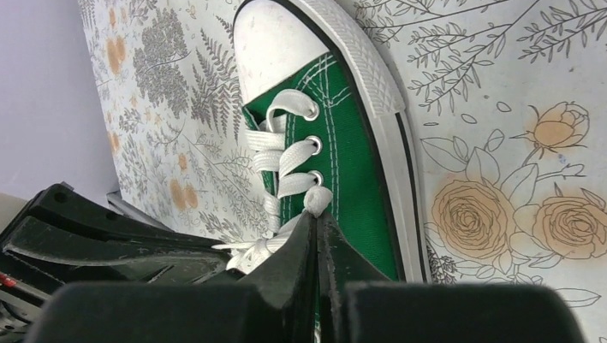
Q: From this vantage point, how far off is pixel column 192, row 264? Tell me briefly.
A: I'd estimate 243 mm.
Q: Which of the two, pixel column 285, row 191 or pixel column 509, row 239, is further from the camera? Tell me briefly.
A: My answer is pixel column 285, row 191.
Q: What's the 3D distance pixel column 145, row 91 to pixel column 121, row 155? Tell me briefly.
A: Best guess: 190 mm.
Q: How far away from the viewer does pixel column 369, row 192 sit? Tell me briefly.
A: Roughly 175 mm from the viewpoint.
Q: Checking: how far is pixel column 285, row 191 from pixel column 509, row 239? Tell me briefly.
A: About 105 mm, straight-line.
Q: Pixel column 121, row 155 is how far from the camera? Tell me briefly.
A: Looks like 591 mm.
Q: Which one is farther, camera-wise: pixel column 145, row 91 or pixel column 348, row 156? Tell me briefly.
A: pixel column 145, row 91
